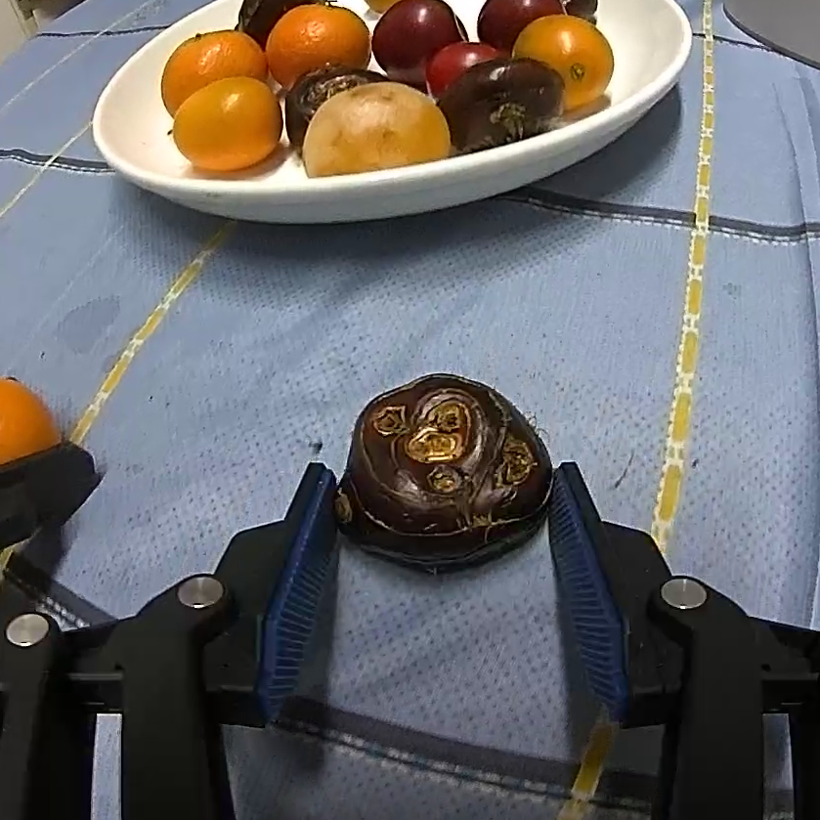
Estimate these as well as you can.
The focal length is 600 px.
Drawing a vertical line through the orange at (215,55), how many of the red fruit at (421,24) and the orange at (215,55) lie strictly to its right in the picture: none or one?
[A] none
[B] one
Answer: [B]
A person faces the camera. To push the orange at (215,55) toward the dark brown fruit at (443,483), which way should they slide it, their left or right?
[A] right
[B] left
Answer: [B]
